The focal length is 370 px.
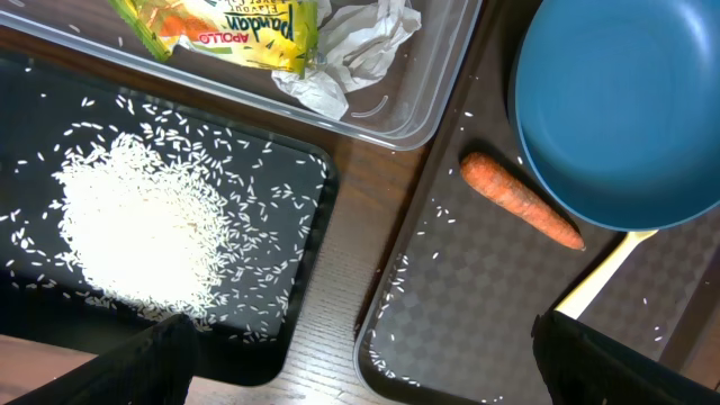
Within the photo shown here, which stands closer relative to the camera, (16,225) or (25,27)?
(25,27)

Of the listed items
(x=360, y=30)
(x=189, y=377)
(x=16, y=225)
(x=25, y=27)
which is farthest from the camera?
(x=16, y=225)

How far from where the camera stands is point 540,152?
0.958 ft

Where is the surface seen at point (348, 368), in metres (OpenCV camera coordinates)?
(-0.013, 0.145, 0.320)

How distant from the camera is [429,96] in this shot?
0.200 m

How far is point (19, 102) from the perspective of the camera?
257mm

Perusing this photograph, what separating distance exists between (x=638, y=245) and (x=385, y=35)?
0.287 metres

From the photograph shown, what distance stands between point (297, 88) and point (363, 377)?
0.242 meters

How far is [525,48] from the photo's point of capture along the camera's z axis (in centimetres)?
26.6

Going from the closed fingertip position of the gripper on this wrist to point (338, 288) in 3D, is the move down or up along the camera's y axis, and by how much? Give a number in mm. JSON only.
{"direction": "down", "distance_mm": 38}

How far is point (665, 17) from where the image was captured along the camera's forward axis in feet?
0.900

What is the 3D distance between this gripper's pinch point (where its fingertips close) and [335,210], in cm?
20.1

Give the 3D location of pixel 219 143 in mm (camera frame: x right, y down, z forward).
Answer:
(-107, -45, 274)

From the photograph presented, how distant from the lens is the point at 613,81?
0.945 ft

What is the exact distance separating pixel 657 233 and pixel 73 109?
483 millimetres

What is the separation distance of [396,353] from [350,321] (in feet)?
0.168

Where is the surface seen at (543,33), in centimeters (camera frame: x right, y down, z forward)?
(13.2, -12.4, 26.5)

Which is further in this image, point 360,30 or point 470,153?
point 470,153

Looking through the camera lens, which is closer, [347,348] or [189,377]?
[189,377]

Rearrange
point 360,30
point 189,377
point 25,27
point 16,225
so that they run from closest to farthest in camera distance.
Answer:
point 189,377 < point 360,30 < point 25,27 < point 16,225

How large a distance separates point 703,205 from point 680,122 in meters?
0.074

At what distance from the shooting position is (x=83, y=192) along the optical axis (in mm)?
271

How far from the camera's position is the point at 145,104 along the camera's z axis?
264 millimetres

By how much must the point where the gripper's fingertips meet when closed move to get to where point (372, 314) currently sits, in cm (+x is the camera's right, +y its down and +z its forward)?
(1.0, 6.1, 21.4)

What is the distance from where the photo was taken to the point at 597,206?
0.276 metres

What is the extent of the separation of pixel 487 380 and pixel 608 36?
30.6 cm

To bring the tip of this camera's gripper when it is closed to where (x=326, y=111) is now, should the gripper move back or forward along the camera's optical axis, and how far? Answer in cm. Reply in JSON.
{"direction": "forward", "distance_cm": 15.2}
